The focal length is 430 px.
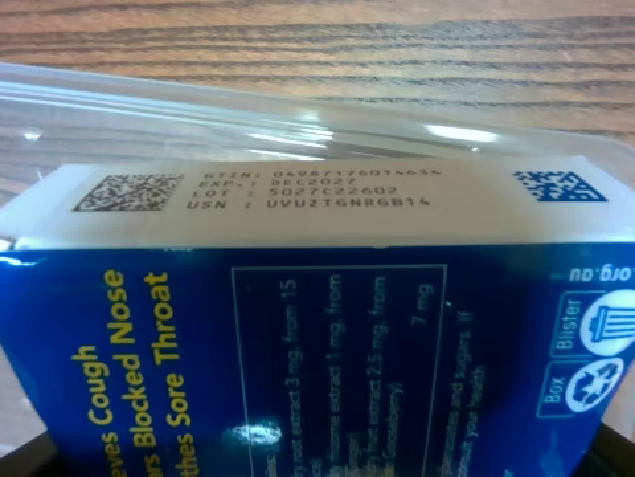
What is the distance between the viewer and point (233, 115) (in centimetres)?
19.6

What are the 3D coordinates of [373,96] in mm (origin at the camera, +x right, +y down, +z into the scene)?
(25, -63, 188)

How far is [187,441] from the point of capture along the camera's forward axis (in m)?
0.059

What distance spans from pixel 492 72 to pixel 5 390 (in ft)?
0.952

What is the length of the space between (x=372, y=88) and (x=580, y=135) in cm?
9.1

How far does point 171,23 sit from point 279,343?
0.625 ft

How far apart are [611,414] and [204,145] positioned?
0.225 metres

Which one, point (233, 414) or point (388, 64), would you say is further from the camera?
point (388, 64)

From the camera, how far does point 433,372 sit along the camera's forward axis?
0.052m

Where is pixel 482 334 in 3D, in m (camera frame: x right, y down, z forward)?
(0.020, 0.011, 0.050)

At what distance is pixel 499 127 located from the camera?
183mm

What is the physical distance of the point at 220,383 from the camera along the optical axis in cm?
5.4

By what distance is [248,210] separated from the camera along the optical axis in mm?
53

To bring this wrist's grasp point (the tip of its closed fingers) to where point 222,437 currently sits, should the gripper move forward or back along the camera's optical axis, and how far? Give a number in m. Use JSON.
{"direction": "back", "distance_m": 0.037}

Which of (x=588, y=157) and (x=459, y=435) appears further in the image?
(x=588, y=157)

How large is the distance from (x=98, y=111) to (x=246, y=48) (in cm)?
7.7

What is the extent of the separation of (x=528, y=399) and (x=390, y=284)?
1.01 inches

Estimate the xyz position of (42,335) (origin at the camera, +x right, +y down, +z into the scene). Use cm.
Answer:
(-3.3, 1.2, 5.1)

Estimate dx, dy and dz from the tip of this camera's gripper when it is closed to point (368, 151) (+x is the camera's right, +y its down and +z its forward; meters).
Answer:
(0.021, -0.073, 0.096)

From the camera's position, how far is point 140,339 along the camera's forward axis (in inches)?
2.02

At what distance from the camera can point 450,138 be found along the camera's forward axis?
0.610 feet

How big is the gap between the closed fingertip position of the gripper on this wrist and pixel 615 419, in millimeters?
175

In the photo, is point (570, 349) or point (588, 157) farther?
point (588, 157)

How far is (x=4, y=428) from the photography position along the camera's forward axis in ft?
0.774

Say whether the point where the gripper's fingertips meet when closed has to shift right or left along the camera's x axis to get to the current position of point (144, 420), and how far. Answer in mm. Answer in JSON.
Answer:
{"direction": "left", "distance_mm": 25}
